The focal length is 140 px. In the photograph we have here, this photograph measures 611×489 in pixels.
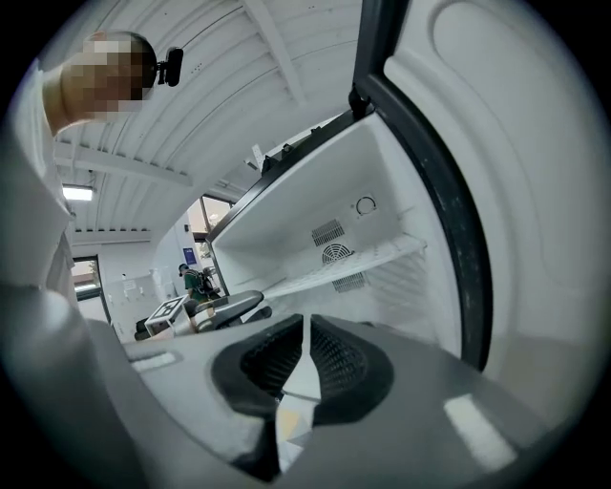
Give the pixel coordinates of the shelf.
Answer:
(363, 263)

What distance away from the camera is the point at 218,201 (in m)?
4.707

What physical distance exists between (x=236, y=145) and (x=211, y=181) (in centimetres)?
71.6

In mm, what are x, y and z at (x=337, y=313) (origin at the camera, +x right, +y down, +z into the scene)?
(96, 219, 405)

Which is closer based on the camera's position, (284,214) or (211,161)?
(284,214)

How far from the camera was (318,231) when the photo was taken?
403 millimetres

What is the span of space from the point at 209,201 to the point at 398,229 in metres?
5.566

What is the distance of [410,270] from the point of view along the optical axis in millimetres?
300

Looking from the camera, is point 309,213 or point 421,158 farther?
point 309,213

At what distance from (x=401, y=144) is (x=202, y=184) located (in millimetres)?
2638

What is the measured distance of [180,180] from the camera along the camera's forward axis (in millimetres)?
1645

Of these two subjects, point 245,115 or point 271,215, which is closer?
point 271,215

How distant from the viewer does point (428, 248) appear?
0.150 m

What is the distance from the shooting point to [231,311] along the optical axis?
0.609ft

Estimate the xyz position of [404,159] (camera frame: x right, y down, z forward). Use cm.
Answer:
(9.1, -7.6, 10.6)

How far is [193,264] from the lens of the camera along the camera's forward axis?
3.105m

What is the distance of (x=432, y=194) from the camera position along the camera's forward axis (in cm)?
8.7

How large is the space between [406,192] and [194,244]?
14.607 feet
